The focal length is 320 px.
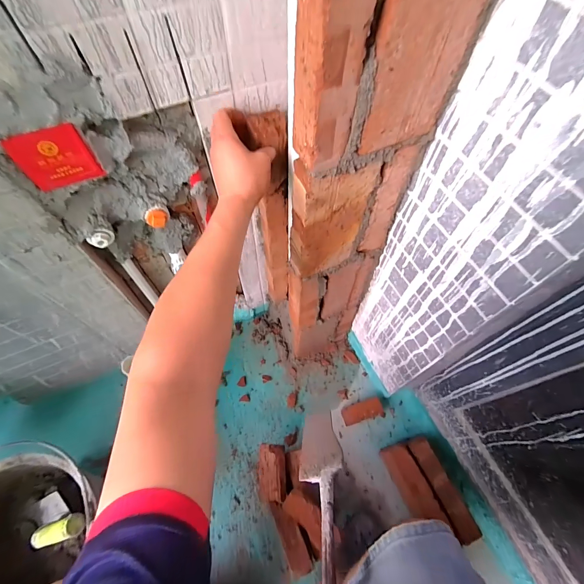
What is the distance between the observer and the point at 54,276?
55.2 cm

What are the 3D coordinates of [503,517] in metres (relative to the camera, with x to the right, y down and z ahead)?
(0.469, 0.501, 0.707)

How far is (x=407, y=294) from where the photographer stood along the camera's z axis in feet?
1.983

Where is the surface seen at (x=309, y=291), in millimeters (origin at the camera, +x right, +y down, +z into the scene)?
(34, -1, 613)

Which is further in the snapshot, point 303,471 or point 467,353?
point 467,353

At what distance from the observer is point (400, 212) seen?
529mm

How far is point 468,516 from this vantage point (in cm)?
69.1

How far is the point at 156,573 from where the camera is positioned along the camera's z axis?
18.3 centimetres

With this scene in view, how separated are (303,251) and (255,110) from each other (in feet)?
0.714

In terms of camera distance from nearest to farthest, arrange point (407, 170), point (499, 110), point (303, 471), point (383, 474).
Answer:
point (499, 110) → point (407, 170) → point (303, 471) → point (383, 474)

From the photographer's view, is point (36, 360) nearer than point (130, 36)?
No

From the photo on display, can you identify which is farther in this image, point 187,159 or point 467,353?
point 467,353

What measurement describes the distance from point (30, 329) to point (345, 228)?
0.628m

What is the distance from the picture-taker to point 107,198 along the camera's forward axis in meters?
0.511

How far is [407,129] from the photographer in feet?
1.238

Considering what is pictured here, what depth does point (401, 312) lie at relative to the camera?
0.651 m

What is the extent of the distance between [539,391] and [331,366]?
0.533 metres

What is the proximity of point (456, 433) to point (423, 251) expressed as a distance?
1.650 feet

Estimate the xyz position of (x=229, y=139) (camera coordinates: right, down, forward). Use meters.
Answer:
(-0.077, -0.189, 0.401)

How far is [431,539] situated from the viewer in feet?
1.200

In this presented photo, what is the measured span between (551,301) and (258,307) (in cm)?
72.4

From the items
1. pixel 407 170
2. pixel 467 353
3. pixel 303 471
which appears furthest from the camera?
pixel 467 353

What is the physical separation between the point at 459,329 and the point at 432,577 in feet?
1.036
